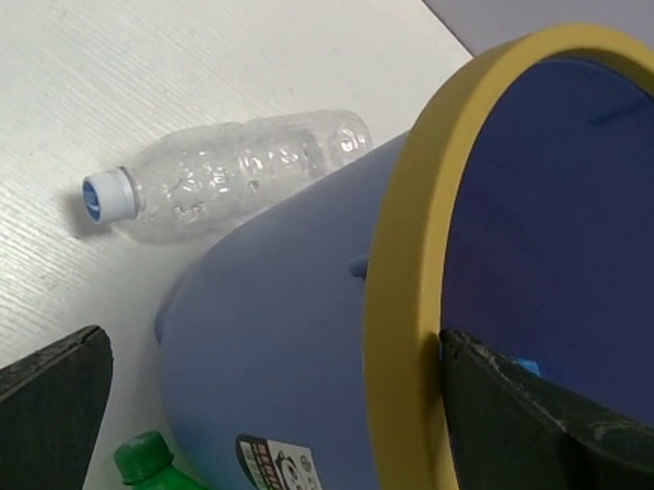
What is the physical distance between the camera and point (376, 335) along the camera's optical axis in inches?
6.11

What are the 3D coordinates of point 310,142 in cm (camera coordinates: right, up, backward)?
(-1.2, 7.3, -42.5)

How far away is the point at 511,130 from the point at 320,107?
24.0 cm

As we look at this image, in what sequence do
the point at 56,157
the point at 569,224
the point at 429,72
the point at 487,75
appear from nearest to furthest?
1. the point at 487,75
2. the point at 569,224
3. the point at 56,157
4. the point at 429,72

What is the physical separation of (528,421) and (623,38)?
19.9cm

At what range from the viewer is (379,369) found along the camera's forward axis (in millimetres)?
152

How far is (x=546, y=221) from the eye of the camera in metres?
0.339

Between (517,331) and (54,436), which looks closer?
(54,436)

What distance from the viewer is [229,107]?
44.9 cm

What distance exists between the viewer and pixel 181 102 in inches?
16.71

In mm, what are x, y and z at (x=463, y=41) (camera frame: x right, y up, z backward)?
(143, 213, -637)

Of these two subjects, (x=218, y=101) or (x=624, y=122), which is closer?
(x=624, y=122)

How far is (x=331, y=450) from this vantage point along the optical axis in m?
0.191

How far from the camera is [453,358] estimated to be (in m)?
0.137

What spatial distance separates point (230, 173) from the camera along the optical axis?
0.367 m

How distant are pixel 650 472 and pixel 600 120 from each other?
248 millimetres

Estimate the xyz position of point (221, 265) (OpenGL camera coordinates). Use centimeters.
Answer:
(-5.4, -1.0, -29.9)

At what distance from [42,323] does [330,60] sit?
32.3 cm

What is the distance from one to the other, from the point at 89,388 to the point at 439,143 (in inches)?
4.34

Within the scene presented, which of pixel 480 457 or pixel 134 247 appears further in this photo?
pixel 134 247

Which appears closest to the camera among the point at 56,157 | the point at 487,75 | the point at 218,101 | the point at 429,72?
the point at 487,75

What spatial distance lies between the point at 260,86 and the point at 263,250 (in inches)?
9.98

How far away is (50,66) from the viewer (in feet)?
1.221
